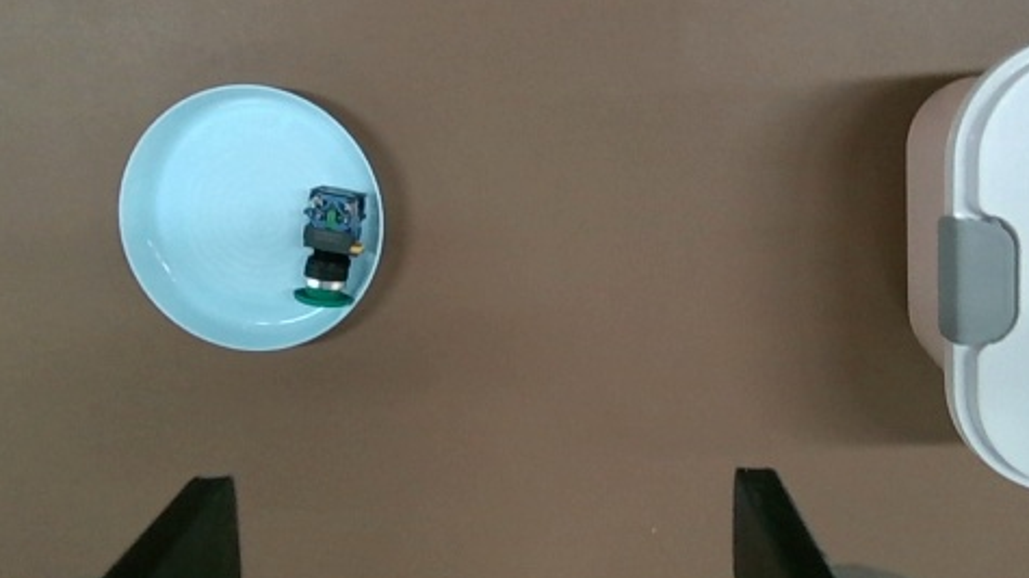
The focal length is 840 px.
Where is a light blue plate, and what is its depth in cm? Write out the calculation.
Location: (222, 172)
Edge pixels: (251, 87), (251, 349)
Apparent span = 349 − 87 = 262 px
Physical span ≈ 18.2 cm
Distance = focal length × physical span ÷ apparent span = 840 × 18.2 ÷ 262 = 58.4 cm
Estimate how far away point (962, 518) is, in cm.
58.7
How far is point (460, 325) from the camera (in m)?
0.590
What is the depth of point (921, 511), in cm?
58.8
